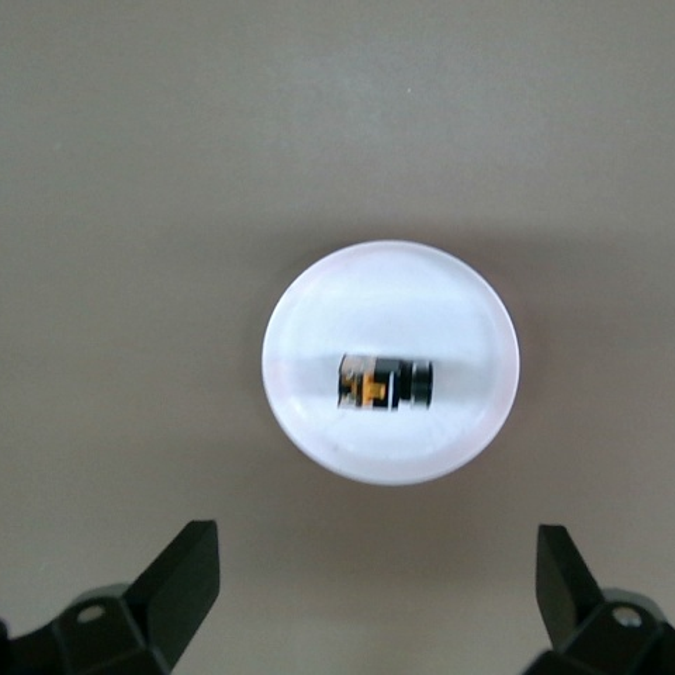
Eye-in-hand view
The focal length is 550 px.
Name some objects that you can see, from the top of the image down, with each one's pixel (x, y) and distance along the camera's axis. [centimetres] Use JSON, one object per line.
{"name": "white round plate", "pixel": [383, 297], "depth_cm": 39.6}
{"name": "black cylindrical component", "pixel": [364, 381], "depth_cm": 37.7}

